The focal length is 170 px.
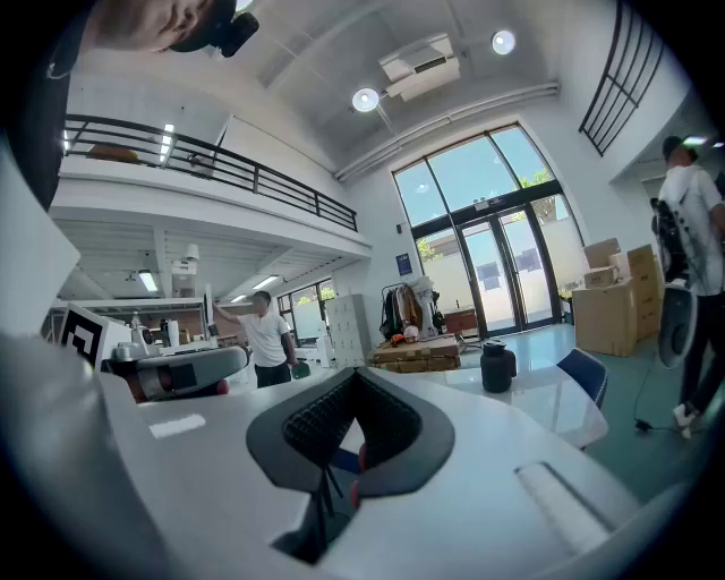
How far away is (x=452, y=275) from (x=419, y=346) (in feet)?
5.756

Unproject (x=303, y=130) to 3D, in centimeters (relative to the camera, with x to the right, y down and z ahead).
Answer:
(-123.6, -336.5, 291.4)

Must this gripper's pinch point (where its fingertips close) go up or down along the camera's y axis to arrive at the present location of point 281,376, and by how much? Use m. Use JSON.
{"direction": "down", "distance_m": 0.937}

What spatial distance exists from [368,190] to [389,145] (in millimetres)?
1180

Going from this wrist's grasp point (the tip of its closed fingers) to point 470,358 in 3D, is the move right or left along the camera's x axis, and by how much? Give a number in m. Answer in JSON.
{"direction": "right", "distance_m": 1.796}

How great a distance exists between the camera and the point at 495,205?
2.695 m

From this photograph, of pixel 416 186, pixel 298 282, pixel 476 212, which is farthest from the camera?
pixel 298 282

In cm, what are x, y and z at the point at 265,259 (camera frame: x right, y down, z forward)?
(-185.2, -47.7, 312.9)

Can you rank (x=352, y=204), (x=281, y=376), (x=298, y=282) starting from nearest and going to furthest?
1. (x=281, y=376)
2. (x=352, y=204)
3. (x=298, y=282)

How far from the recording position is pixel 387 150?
130.19 inches

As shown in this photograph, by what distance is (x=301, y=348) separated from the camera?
5537 mm

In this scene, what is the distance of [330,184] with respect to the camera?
12.517ft

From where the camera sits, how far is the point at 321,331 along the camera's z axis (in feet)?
14.519

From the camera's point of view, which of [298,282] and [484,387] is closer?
[484,387]

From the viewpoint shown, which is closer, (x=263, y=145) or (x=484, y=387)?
(x=484, y=387)

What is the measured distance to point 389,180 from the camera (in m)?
3.700

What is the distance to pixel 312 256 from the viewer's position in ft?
12.505

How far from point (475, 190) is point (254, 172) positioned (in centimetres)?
404.5

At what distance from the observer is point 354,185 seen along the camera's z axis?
419.8 cm

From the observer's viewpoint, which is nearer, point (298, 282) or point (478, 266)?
point (478, 266)

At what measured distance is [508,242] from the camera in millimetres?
2657

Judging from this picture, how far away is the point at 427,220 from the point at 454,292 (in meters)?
1.648

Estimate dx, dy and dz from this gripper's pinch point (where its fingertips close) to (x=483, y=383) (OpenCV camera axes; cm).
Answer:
(54.7, 38.1, 48.5)

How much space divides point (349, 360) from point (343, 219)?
128.17 inches

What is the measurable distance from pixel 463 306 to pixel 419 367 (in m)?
1.715

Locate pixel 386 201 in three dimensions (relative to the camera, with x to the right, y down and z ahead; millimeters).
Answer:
(636, -1933, 3734)

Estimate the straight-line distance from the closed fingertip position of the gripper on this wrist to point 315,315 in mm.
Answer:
5467
